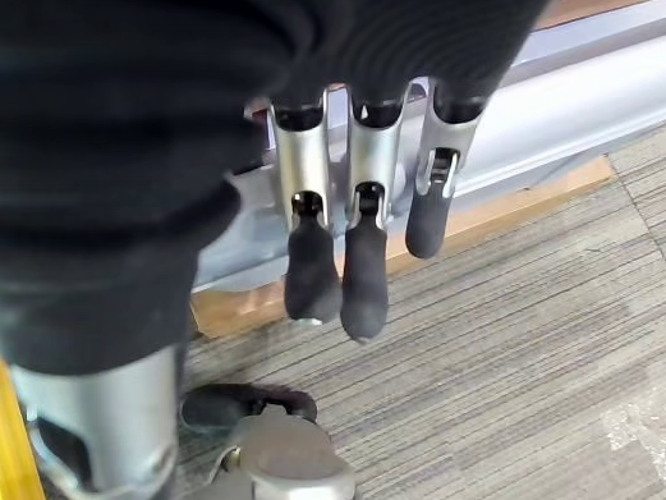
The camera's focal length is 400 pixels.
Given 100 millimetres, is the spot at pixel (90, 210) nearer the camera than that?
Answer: yes
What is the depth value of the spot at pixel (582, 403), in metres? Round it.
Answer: The camera is 0.73 metres from the spot at pixel (582, 403).
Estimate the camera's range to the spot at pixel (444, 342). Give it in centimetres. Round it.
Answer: The spot at pixel (444, 342) sits about 72 centimetres away.
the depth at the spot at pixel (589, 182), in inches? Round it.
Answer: The depth is 23 inches.
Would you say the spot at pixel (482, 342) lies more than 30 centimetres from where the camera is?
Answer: yes
